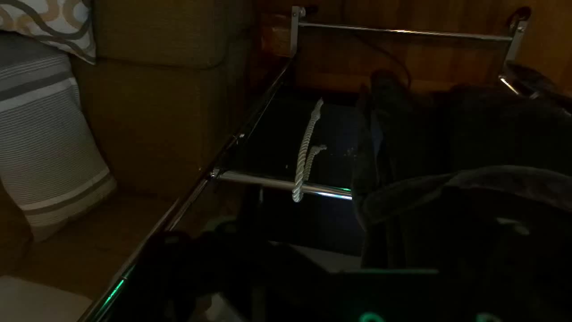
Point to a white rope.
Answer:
(304, 152)

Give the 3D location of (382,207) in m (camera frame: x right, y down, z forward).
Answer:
(0.127, 0.061, 0.445)

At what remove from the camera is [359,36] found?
3.897 ft

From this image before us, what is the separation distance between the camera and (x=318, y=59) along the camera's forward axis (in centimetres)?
125.9

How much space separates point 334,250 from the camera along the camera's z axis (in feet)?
3.75

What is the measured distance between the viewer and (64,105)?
3.336 ft

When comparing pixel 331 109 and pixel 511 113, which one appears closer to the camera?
pixel 511 113

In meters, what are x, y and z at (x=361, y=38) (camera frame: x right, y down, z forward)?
(0.265, -0.450, 1.190)

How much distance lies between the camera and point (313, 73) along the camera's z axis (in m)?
1.29

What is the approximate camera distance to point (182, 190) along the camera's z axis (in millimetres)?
1139

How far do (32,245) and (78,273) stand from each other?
20.0 cm

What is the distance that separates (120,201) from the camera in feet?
3.98

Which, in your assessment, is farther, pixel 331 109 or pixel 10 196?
pixel 10 196

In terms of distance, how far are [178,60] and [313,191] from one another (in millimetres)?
584

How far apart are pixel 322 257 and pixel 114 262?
2.257 feet

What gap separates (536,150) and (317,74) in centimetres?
92.7

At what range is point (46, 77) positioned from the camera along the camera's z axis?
0.96 m

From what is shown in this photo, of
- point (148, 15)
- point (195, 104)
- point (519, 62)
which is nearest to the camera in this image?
point (148, 15)
